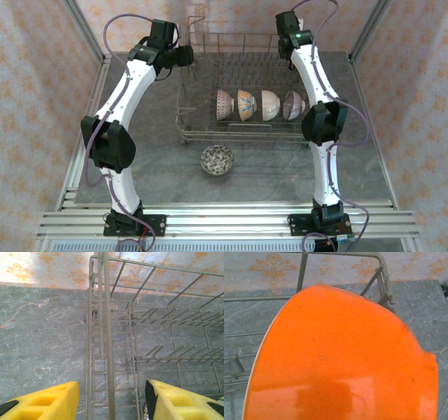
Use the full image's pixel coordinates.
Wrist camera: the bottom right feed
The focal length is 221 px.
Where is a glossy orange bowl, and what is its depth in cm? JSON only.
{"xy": [341, 387], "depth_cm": 7.0}
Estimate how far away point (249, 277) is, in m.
0.293
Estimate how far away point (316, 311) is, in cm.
8.1
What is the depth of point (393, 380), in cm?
7.6
